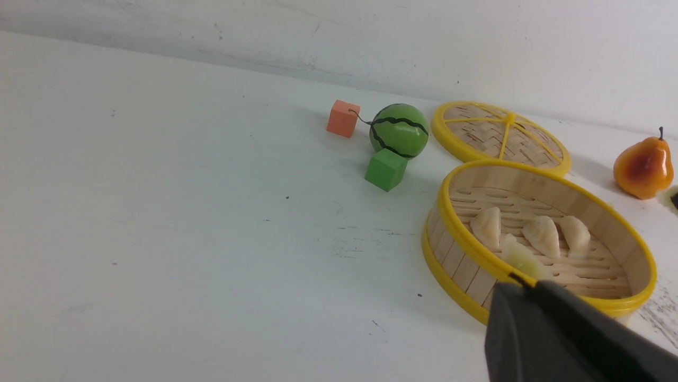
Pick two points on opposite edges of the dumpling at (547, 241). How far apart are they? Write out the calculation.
Physical size: about 4.7 cm
Edge pixels: (533, 220), (559, 258)
Size in the image = sqrt((559 - 533)^2 + (258 - 220)^2) = 46 px
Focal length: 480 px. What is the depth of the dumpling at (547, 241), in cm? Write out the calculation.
Distance from the camera = focal length * physical size / size in the image = 480 * 4.7 / 46 = 49.0 cm
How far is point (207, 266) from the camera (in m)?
0.426
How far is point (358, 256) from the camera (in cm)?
47.9
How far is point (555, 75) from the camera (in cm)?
86.0
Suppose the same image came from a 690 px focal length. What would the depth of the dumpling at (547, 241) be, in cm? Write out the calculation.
Distance from the camera = focal length * physical size / size in the image = 690 * 4.7 / 46 = 70.5 cm
